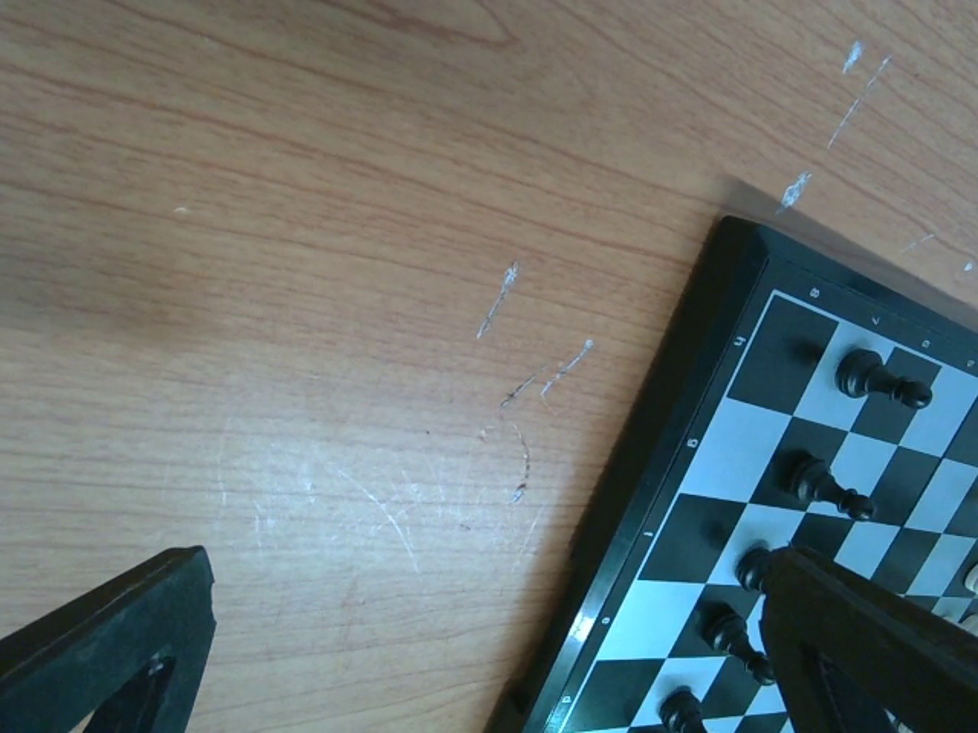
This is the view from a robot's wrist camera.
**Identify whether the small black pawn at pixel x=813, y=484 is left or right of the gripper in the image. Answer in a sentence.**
In the photo, the small black pawn at pixel x=813, y=484 is found to the right of the gripper.

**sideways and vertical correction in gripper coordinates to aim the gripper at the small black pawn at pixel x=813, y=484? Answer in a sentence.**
The alignment correction needed for the small black pawn at pixel x=813, y=484 in the gripper's frame is 0.105 m right and 0.042 m down.

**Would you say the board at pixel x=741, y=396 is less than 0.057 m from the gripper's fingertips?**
No

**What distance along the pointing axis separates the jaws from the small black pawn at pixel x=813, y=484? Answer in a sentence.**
Along the tool axis, the small black pawn at pixel x=813, y=484 sits beyond the tool tip by 0.086 m.

